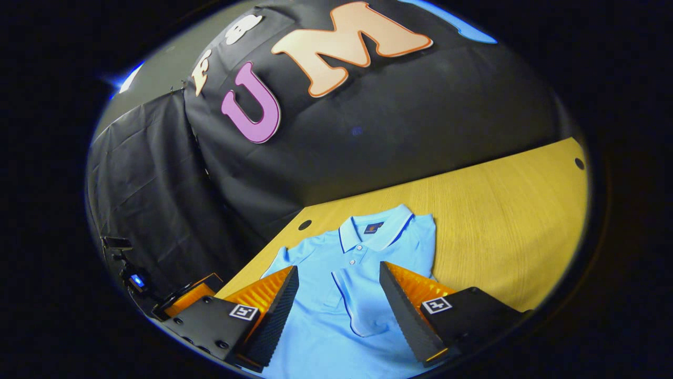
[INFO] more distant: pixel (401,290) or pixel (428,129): pixel (428,129)
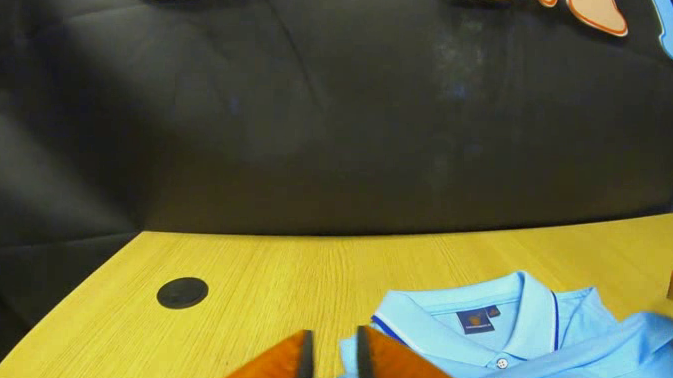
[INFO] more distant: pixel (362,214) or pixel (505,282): pixel (362,214)
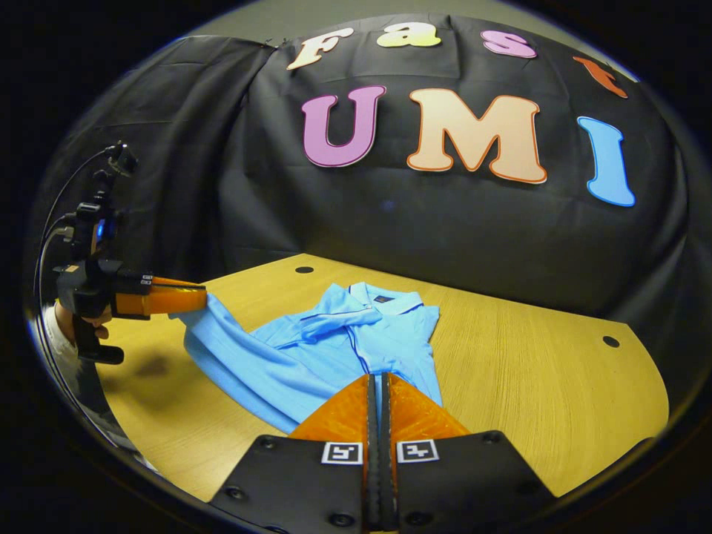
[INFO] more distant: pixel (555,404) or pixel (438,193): pixel (438,193)
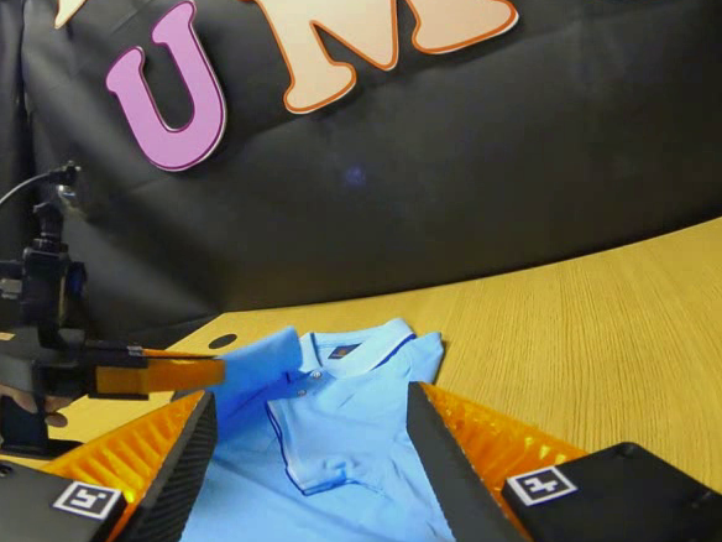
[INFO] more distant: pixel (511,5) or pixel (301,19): pixel (301,19)
